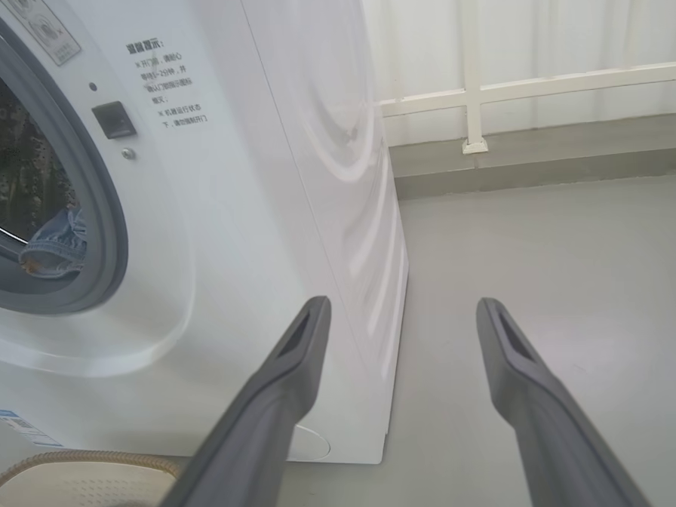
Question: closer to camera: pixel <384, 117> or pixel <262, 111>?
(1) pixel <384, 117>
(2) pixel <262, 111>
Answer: 2

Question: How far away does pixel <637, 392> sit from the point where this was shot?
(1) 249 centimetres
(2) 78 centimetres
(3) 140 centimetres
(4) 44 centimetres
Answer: 4

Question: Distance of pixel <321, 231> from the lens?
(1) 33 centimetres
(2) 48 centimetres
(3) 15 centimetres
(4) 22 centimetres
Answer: 1

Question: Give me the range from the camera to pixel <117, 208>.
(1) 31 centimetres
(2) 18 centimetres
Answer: 1

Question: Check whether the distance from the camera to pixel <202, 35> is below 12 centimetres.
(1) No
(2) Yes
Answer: 1

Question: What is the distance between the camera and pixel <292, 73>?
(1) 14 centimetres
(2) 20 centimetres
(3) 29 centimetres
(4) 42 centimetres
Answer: 3

